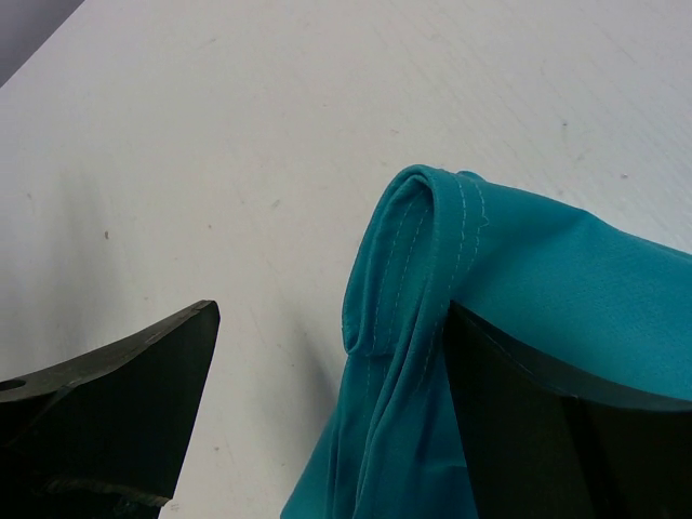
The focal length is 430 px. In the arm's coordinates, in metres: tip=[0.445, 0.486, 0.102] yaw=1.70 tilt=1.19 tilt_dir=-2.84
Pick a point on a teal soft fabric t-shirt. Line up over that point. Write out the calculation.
Teal soft fabric t-shirt: pixel (597, 273)
Where the gripper would land: (391, 335)
Error right in the picture ≈ 0.091 m
Error up in the picture ≈ 0.015 m
Picture right, in the arm's axes = (cos(yaw), sin(yaw)) = (cos(1.70), sin(1.70)) = (-0.129, 0.992)
Picture up, in the arm's axes = (-sin(yaw), cos(yaw)) = (-0.992, -0.129)
Move = error right * picture right + error up * picture up = 0.091 * (-0.129, 0.992) + 0.015 * (-0.992, -0.129) = (-0.027, 0.088) m
New position = tip + move = (0.445, 0.486) + (-0.027, 0.088) = (0.418, 0.574) m
Length of the move = sqrt((-0.027)^2 + 0.088^2) = 0.092 m
Lined up to begin with (within 0.02 m)? 0.092 >= 0.02, so no
